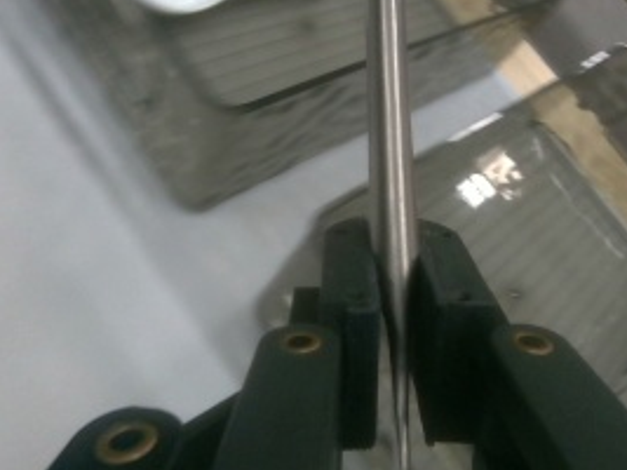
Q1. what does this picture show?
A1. it's a close-up from a gripper's camera, with a thin metal rod between dark jaws above some clear ridged trays.

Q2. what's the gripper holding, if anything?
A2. a thin shiny metal rod

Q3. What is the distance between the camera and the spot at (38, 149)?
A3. 215 mm

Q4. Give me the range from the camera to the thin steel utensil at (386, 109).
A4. 91 mm

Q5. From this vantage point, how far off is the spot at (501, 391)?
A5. 65 mm

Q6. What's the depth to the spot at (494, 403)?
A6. 68 mm

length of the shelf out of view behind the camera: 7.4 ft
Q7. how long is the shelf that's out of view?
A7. 7.4 ft

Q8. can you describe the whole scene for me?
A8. a dark gripper is in the foreground with a slim, shiny metal rod between its jaws. behind it are two see-through greyish trays with ridged bottoms on a pale surface. a bit of light brown, wood-like material shows near the upper right.

